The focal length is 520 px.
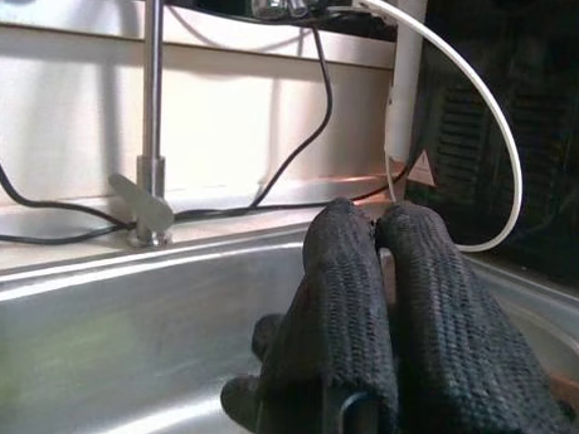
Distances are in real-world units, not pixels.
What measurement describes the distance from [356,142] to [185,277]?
0.347 meters

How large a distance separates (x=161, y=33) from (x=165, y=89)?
85 mm

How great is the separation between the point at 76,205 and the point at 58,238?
0.122 ft

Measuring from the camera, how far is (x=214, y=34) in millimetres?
526

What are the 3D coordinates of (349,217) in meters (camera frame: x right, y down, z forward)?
(0.011, 0.000, 0.093)

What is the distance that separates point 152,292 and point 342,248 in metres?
0.435

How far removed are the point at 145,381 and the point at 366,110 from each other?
17.87 inches

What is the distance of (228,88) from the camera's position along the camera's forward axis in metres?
0.588

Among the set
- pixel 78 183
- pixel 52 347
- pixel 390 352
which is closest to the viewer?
pixel 390 352

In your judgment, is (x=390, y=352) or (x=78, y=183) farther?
(x=78, y=183)

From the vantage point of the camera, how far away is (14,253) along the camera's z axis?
1.547ft

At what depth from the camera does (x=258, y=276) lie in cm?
55.0

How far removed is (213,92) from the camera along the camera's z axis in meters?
0.577

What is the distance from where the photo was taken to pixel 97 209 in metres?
0.522

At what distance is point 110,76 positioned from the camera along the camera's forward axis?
0.507 meters

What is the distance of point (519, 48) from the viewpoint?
0.496 metres

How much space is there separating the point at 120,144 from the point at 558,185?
0.446 meters

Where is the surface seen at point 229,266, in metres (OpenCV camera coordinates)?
(-0.061, 0.051, 0.530)

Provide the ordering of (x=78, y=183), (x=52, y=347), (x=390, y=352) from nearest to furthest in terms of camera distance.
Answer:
(x=390, y=352) < (x=52, y=347) < (x=78, y=183)

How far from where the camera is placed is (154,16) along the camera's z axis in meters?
0.454

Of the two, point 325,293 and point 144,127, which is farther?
point 144,127

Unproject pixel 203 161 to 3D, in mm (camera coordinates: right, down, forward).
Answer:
(-100, -64, 600)

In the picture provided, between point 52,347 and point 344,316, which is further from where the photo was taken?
point 52,347
